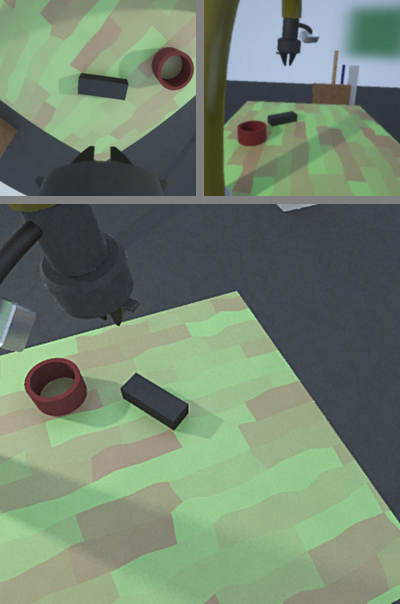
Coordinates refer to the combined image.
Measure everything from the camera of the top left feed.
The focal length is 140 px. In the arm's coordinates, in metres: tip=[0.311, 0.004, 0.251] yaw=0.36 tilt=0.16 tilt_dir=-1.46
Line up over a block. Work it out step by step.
Block: pixel (102, 86)
Going straight down, the gripper lands at: (108, 68)
Offset right in the picture ≈ -0.011 m
Offset up in the picture ≈ -0.033 m
Picture right, in the arm's axes = (cos(yaw), sin(yaw)) = (cos(0.36), sin(0.36)) = (0.936, 0.352)
Picture up, in the arm's axes = (-sin(yaw), cos(yaw)) = (-0.352, 0.936)
Move = offset right * picture right + offset up * picture up = -0.011 * (0.936, 0.352) + (-0.033) * (-0.352, 0.936) = (0.001, -0.035) m
Goal = tip + move = (0.311, 0.004) + (0.001, -0.035) = (0.312, -0.031) m
Distance to move = sqrt(0.001^2 + (-0.035)^2) = 0.035 m
Lined up already (within 0.02 m)? 0.035 >= 0.02, so no
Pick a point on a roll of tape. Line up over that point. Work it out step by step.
Roll of tape: pixel (182, 75)
Going straight down, the gripper lands at: (108, 68)
Offset right in the picture ≈ 0.187 m
Offset up in the picture ≈ 0.006 m (measured in the arm's xy plane; from this camera angle, the point appears below the landing spot)
Picture right, in the arm's axes = (cos(yaw), sin(yaw)) = (cos(0.36), sin(0.36)) = (0.936, 0.352)
Picture up, in the arm's axes = (-sin(yaw), cos(yaw)) = (-0.352, 0.936)
Move = offset right * picture right + offset up * picture up = 0.187 * (0.936, 0.352) + 0.006 * (-0.352, 0.936) = (0.173, 0.071) m
Goal = tip + move = (0.311, 0.004) + (0.173, 0.071) = (0.484, 0.075) m
Distance to move = sqrt(0.173^2 + 0.071^2) = 0.187 m
Lined up already (within 0.02 m)? 0.187 >= 0.02, so no
